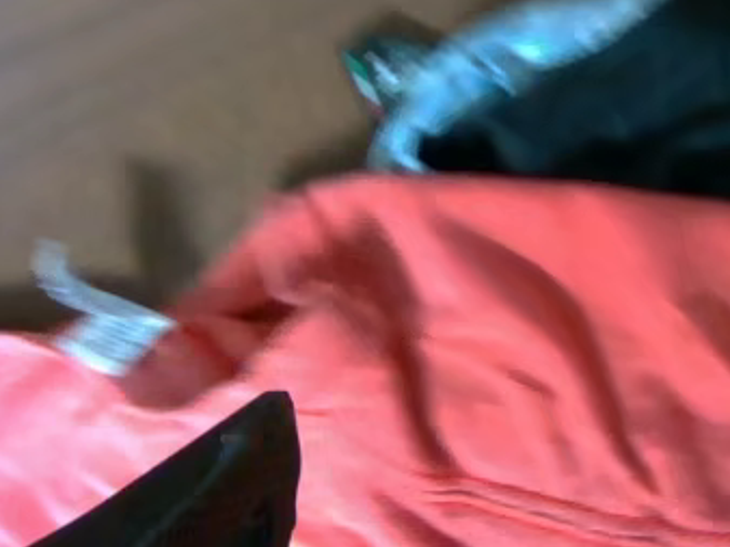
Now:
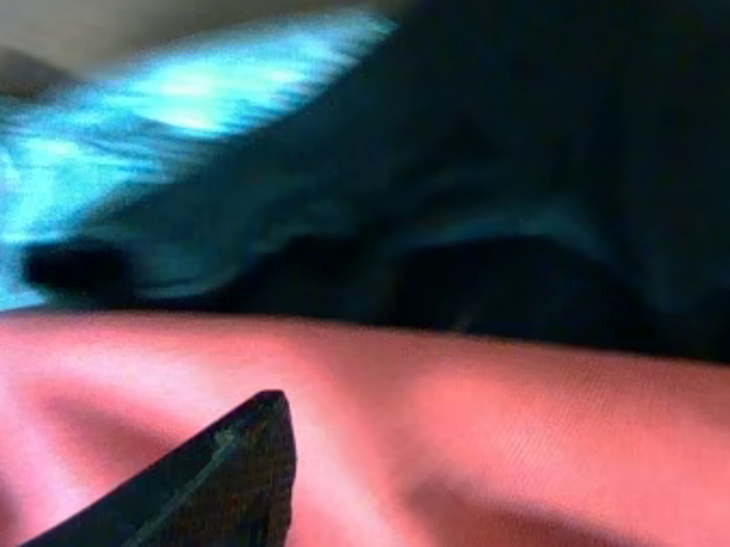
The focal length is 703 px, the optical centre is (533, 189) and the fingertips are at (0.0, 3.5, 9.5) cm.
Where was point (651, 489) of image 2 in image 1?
out of view
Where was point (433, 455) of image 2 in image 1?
[705, 276]
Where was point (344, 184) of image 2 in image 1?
[634, 107]
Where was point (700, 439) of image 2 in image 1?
out of view
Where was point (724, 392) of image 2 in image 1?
out of view
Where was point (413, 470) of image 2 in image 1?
[687, 287]
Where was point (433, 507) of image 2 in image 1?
[705, 309]
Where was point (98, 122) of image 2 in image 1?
[463, 58]
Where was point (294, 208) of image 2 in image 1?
[599, 122]
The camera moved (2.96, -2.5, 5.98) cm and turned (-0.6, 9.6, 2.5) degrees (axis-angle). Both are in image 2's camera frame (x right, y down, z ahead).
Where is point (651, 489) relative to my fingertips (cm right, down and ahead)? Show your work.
Match in image 1: out of view, so can't triangulate
Depth: about 10.2 cm
Right of the camera = (x - centre x) * depth / focal length = (651 - 533) * 10.2 / 703 = 1.7 cm
Down from the camera = (y - centre y) * depth / focal length = (489 - 189) * 10.2 / 703 = 4.4 cm
Offset = (right, down, depth) - fingertips = (1.7, 4.4, 10.2) - (0.0, 3.5, 9.5) = (1.7, 0.9, 0.7) cm
Would the fingertips close on that exact spot? maybe
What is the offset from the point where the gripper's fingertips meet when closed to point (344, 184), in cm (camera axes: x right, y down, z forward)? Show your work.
Match in image 1: (634, 107)
Lens distortion: small
Corrected for the turn = (634, 107) rotated by (0.6, -9.6, -2.5) degrees = (512, 99)
Shift in x = 512 - 344 = 168 px
Pixels from centre = 512 - 533 = -21 px
Depth = (focal length * move right - pixels from centre * move ahead) / shift = (703 * 2.96 - (-21) * 5.98) / 168 = (2080.88 - (-125.58)) / 168 = 2206.46 / 168 = 13.1 cm
Right of the camera = (x - centre x) * depth / focal length = (344 - 533) * 13.1 / 703 = -3.5 cm
Down from the camera = (y - centre y) * depth / focal length = (184 - 189) * 13.1 / 703 = -0.1 cm
Offset = (right, down, depth) - fingertips = (-3.5, -0.1, 13.1) - (0.0, 3.5, 9.5) = (-3.5, -3.6, 3.6) cm
Would the fingertips close on that exact spot? no
